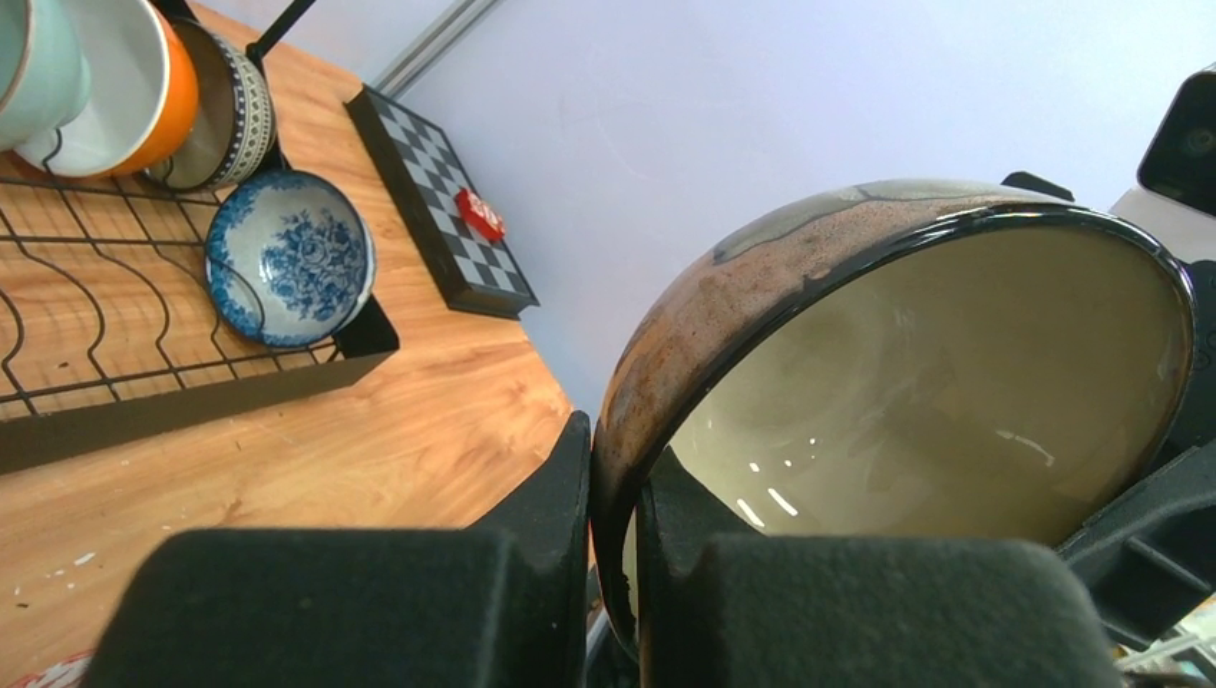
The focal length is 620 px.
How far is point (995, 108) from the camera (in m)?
0.712
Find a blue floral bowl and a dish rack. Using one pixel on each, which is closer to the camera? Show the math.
Blue floral bowl: pixel (288, 240), depth ≈ 44.8 cm
Dish rack: pixel (128, 366), depth ≈ 34.8 cm
Comparison: 34.8 < 44.8
Closer to the camera: dish rack
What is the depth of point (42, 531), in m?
0.274
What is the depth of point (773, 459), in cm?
17.1
